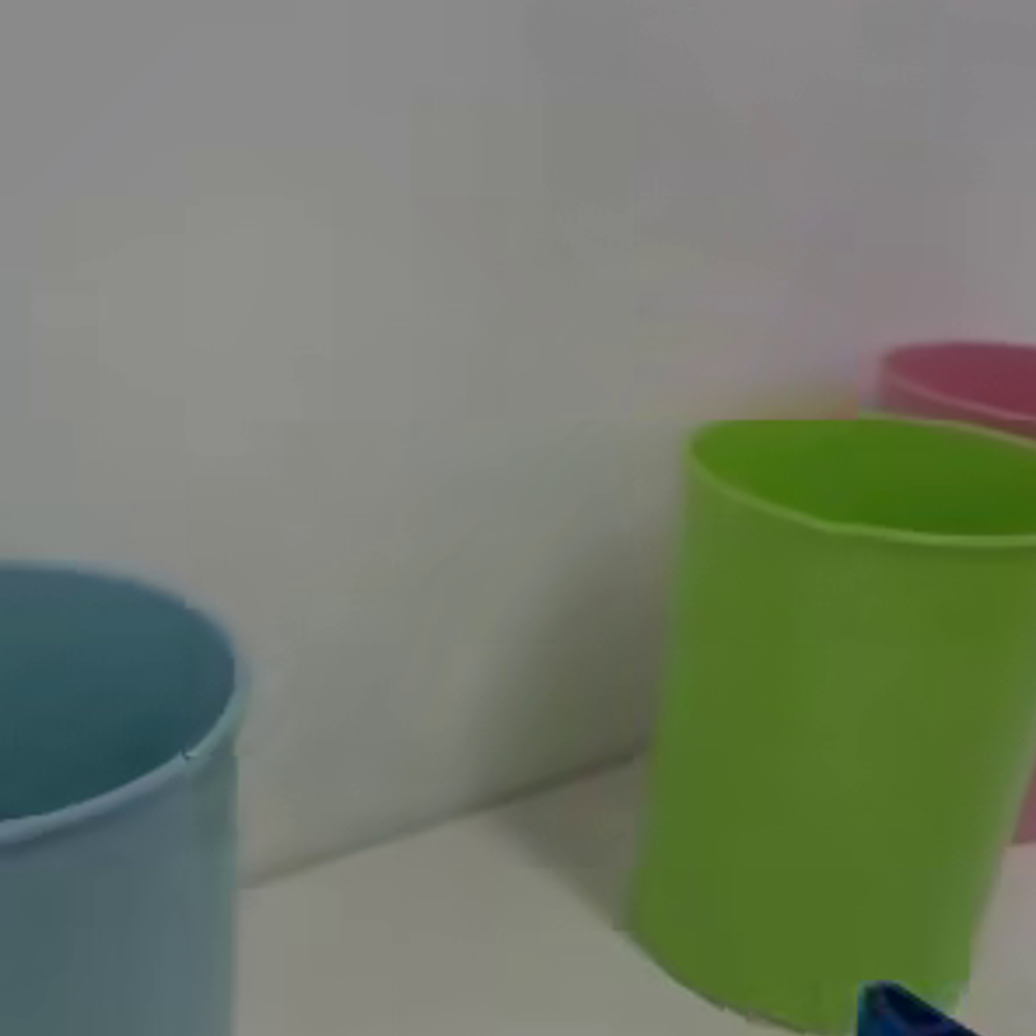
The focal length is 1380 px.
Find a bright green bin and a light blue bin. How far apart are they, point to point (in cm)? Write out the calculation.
Bright green bin: pixel (859, 687), depth ≈ 49.8 cm
Light blue bin: pixel (5, 866), depth ≈ 29.4 cm
Difference across the image ≈ 26.1 cm
Depth difference = 49.8 - 29.4 = 20.4 cm
Total distance = √(difference across the image² + depth difference²) = √(26.1² + 20.4²) = 33.1 cm
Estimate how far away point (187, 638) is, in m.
0.402
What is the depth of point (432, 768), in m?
0.690
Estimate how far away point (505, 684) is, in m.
0.693
